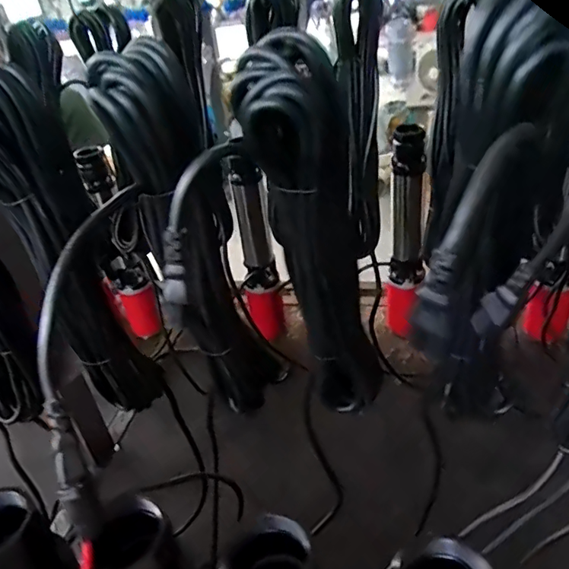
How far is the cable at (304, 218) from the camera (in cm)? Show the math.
Edges: (263, 36), (375, 397)
Real span ≈ 29.9 cm
Span in pixels = √((375 − 263)² + (397 − 36)²) = 378 px
Focal length ≈ 510 px
Distance = focal length × real span ÷ span in pixels = 510 × 29.9 ÷ 378 = 40.3 cm
